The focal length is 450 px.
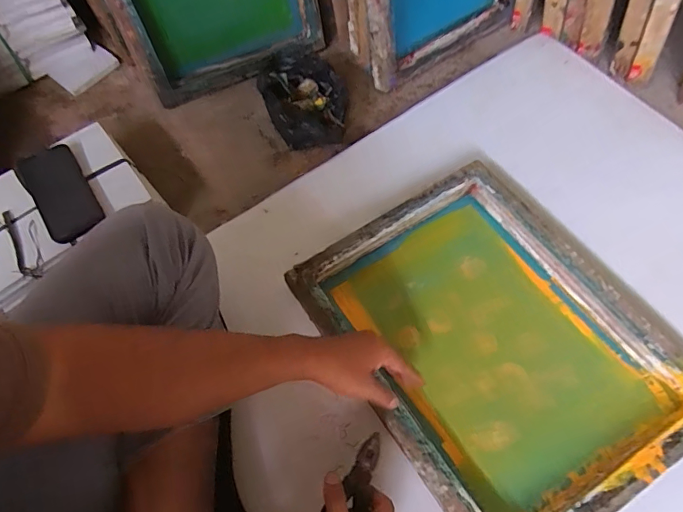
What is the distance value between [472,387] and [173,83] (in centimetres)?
74.4

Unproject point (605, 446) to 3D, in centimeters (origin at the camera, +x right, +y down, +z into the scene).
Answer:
(32.8, 23.9, 57.2)

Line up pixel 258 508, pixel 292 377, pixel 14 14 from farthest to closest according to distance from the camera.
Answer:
1. pixel 14 14
2. pixel 258 508
3. pixel 292 377

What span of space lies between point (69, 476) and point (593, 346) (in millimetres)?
648

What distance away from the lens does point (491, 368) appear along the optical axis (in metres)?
0.618

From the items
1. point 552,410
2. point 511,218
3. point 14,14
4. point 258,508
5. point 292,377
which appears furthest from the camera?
point 14,14

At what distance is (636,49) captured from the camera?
2.724ft

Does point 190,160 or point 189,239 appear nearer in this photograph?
point 189,239

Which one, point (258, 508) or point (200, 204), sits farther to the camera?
point (200, 204)

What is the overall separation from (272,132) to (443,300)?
45.1 centimetres

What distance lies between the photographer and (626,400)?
596mm

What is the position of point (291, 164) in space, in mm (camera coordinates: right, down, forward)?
(-93, -164, 807)

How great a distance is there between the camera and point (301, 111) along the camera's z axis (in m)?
0.768

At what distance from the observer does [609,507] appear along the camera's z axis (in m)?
0.510

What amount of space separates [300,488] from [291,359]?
208 mm

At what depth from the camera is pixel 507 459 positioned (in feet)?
1.869

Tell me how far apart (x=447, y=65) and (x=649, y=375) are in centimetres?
62.9

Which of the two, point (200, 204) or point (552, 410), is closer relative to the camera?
point (552, 410)

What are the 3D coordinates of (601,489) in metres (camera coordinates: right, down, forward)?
(0.295, 0.267, 0.518)

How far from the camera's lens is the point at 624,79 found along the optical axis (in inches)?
34.57

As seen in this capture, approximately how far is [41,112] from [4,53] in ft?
0.360

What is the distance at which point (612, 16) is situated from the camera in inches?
31.80

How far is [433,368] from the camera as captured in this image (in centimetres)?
61.8
